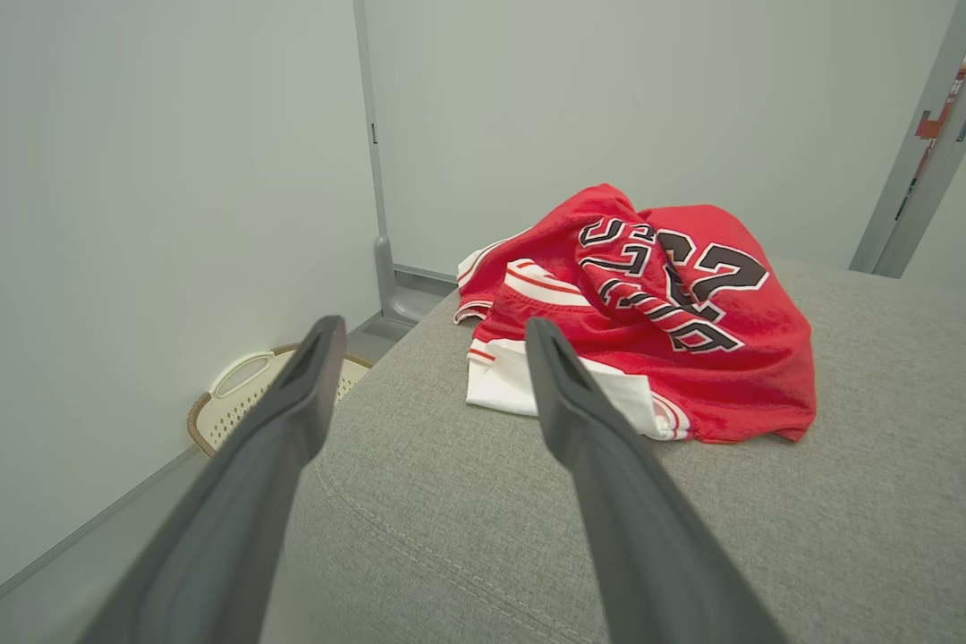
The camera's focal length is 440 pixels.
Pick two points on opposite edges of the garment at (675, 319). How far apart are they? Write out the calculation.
Physical size ≈ 27.9 cm
Endpoints: (458, 281), (810, 344)
Size in pixels = sqrt((810 - 458)^2 + (344 - 281)^2) = 358 px
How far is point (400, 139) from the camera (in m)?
0.99
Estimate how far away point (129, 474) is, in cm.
56.2
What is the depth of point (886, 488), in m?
0.22
